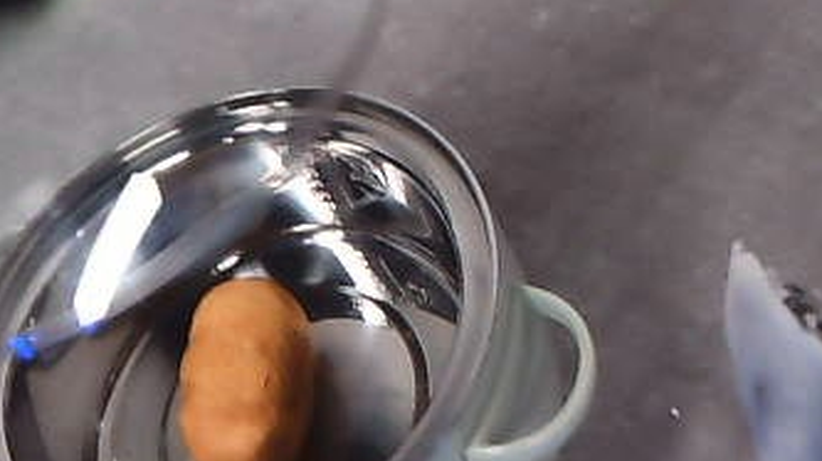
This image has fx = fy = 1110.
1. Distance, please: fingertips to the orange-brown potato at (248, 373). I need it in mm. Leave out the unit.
349
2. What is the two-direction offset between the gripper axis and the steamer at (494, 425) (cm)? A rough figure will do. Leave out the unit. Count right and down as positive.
5, 19
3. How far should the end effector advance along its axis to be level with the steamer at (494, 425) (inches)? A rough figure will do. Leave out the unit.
9
